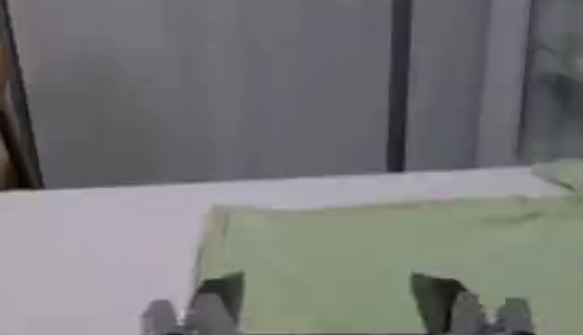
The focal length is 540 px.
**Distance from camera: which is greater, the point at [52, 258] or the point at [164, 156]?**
Seen from the camera, of the point at [52, 258] and the point at [164, 156] the further one is the point at [164, 156].

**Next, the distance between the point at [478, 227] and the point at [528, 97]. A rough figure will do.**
The real-world distance between the point at [478, 227] and the point at [528, 97] is approximately 1.2 m.

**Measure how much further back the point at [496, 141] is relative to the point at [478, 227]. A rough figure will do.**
With the point at [478, 227] set to zero depth, the point at [496, 141] sits at 1.3 m.

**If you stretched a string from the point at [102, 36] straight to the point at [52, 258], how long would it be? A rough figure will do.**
The straight-line distance between the point at [102, 36] and the point at [52, 258] is 1.4 m.

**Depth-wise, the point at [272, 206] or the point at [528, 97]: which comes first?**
Of the point at [272, 206] and the point at [528, 97], the shallower in depth is the point at [272, 206].

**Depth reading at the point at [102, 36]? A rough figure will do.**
From where the picture was taken, the point at [102, 36] is about 1.7 m away.

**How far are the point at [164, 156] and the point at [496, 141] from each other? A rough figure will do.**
The 3D distance between the point at [164, 156] and the point at [496, 141] comes to 1.1 m.

